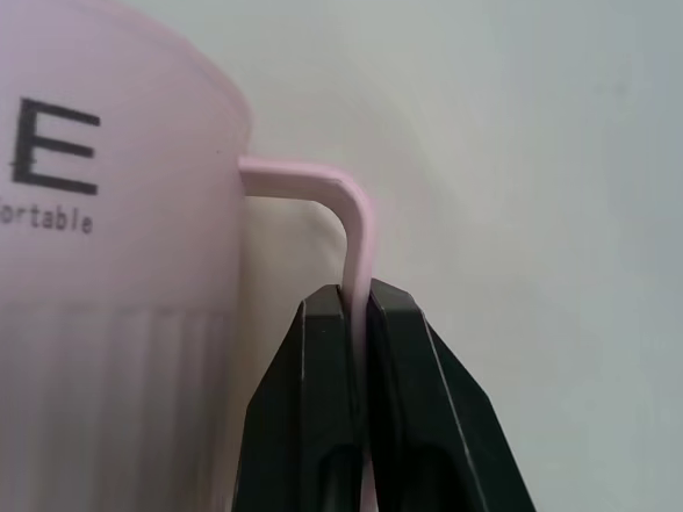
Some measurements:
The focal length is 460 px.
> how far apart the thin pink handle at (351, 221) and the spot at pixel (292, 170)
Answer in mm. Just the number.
15
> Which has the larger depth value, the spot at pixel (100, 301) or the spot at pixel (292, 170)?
spot at pixel (292, 170)
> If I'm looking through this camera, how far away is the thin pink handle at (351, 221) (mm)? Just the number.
88
